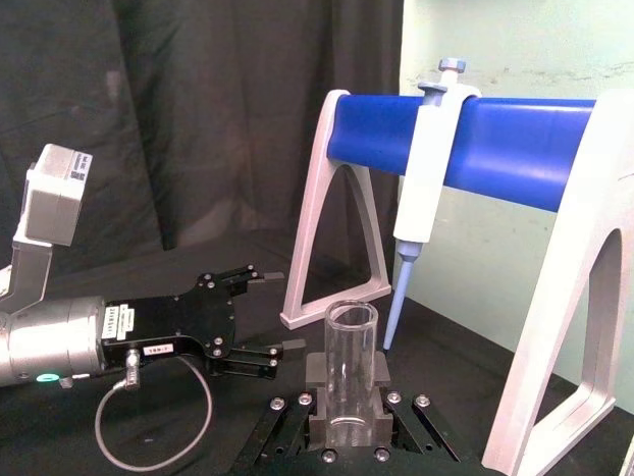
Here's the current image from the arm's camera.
What distance separates point (230,327) from the camera? Measure in cm. Answer in JSON.
=> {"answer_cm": 31.3}
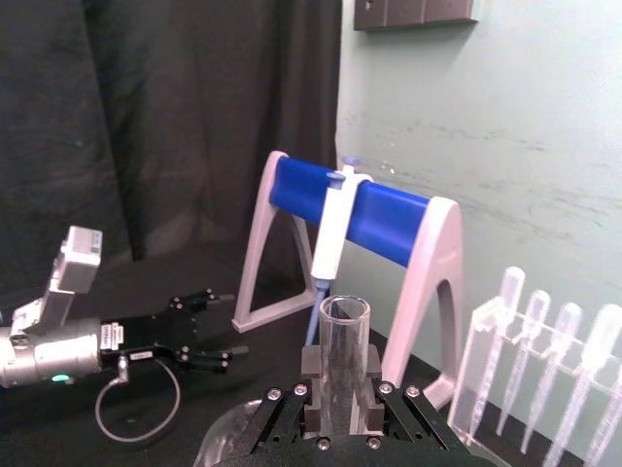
What distance separates point (196,308) from the camera? Measure in cm. Answer in JSON.
=> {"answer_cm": 46.6}
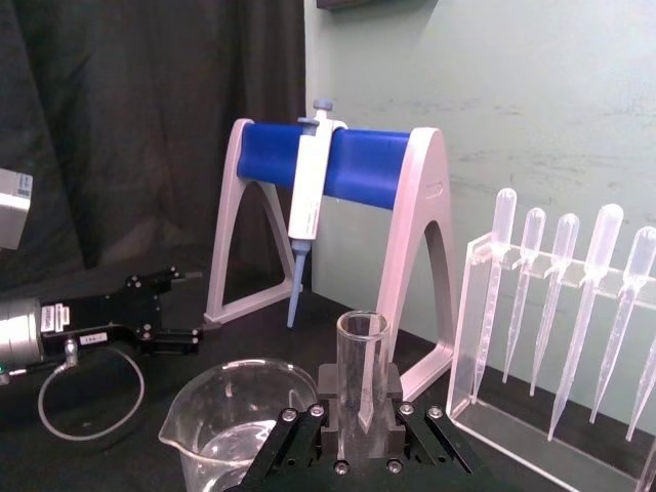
What distance separates point (445,313) from the camera? Measure in cm. Answer in JSON.
=> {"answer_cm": 45.0}
